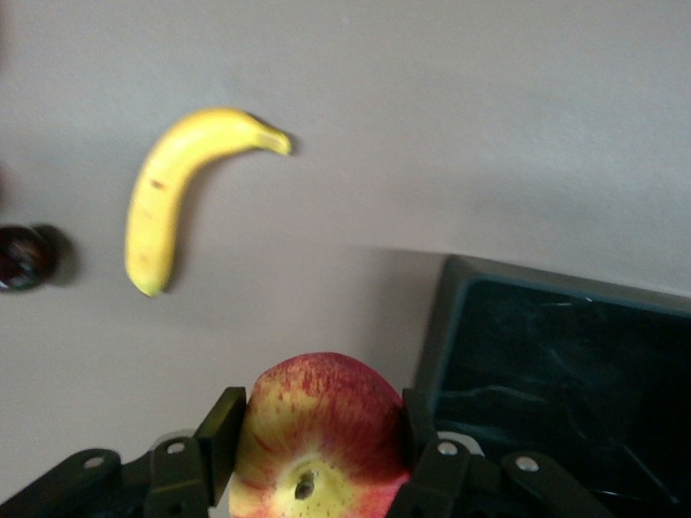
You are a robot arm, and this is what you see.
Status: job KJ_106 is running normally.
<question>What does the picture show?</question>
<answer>A black gripper holds a red and yellow apple near a dark open box, with a banana and a dark round object on a pale surface.</answer>
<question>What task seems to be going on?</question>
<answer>Picking up an apple</answer>
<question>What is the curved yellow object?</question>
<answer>It is a banana.</answer>
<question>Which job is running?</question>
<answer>The running job is KJ_106.</answer>
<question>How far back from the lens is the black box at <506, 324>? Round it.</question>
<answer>0.39 meters</answer>
